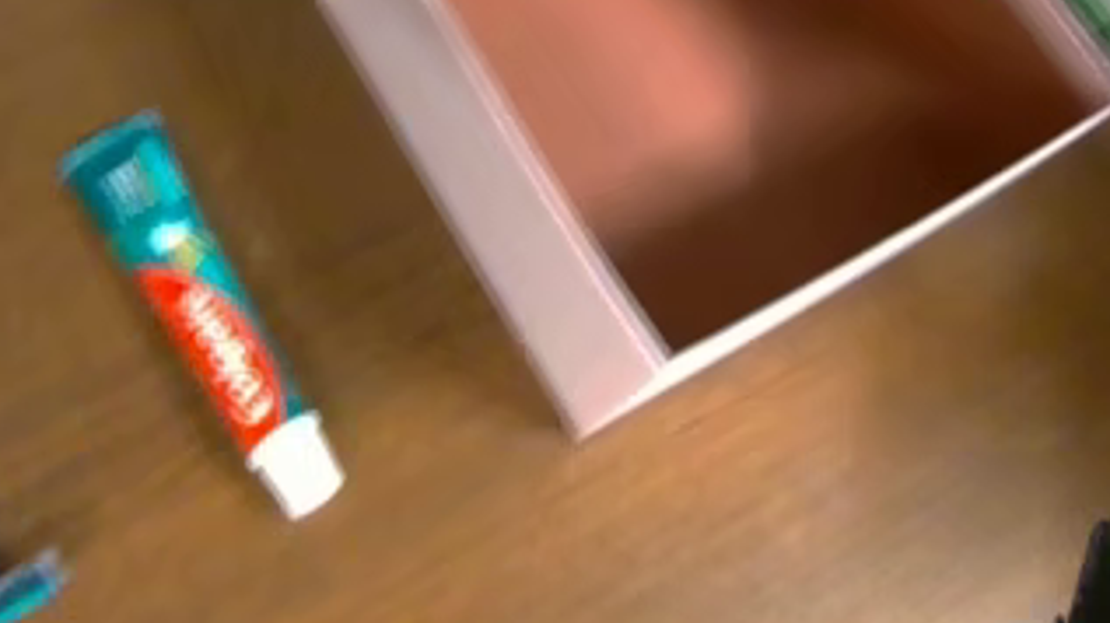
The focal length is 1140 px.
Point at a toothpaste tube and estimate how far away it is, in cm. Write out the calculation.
Pixel: (124, 173)
Edge pixels: (102, 131), (307, 513)
Apparent size = sqrt((307 - 102)^2 + (513 - 131)^2) = 434 px
Actual size: about 14.7 cm
Depth = focal length * actual size / apparent size = 1140 * 14.7 / 434 = 38.6 cm
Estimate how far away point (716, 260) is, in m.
0.419
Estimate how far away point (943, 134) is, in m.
0.453
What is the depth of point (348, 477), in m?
0.363
